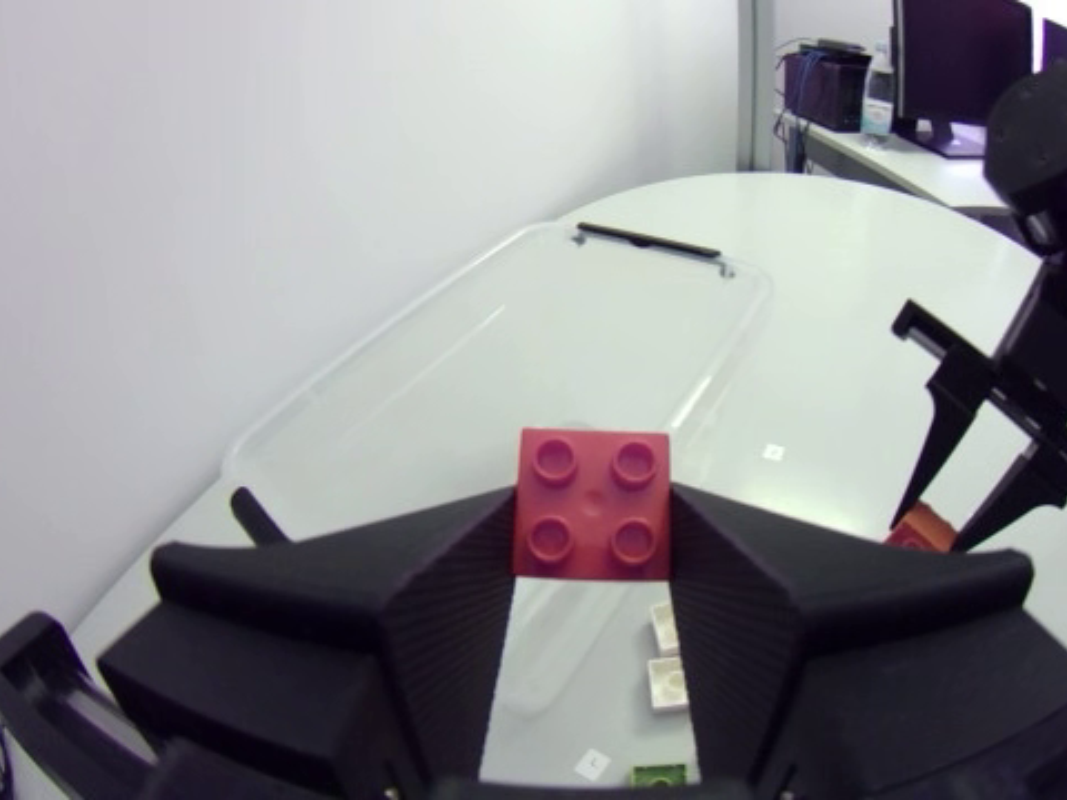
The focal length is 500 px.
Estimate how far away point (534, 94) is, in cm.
68.1
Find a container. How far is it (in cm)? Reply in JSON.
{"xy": [483, 354], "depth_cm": 34.7}
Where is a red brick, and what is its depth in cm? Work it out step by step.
Pixel: (594, 501)
Edge pixels: (589, 581), (594, 432)
Apparent size = sqrt((594 - 589)^2 + (581 - 432)^2) = 149 px
Actual size: about 2.8 cm
Distance = focal length * actual size / apparent size = 500 * 2.8 / 149 = 9.4 cm
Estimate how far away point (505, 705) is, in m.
0.26
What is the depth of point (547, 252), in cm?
36.8
